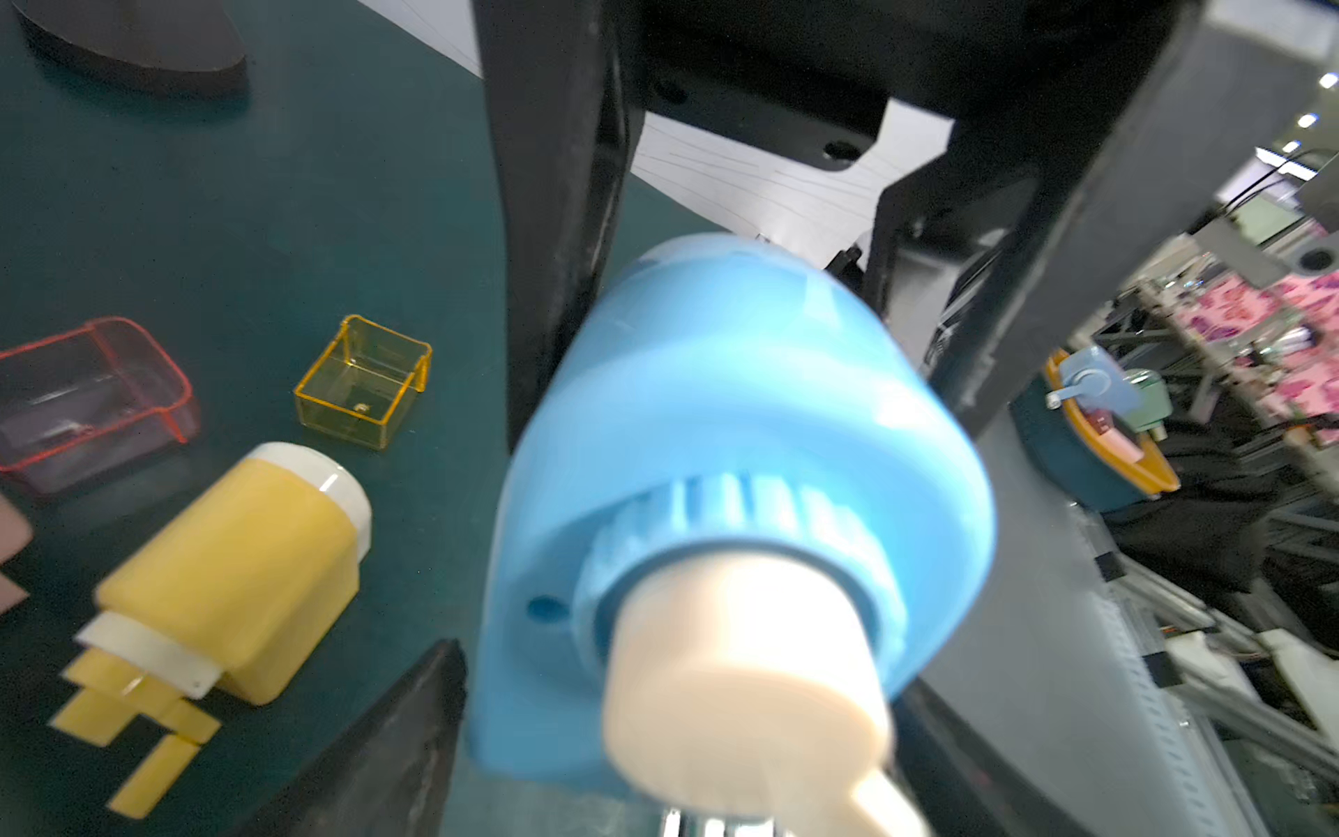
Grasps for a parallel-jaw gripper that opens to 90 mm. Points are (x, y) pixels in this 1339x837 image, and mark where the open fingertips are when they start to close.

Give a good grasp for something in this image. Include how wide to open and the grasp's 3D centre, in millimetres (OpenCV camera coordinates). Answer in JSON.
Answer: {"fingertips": [[305, 365], [428, 409]], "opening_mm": 66, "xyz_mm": [-170, -9, 272]}

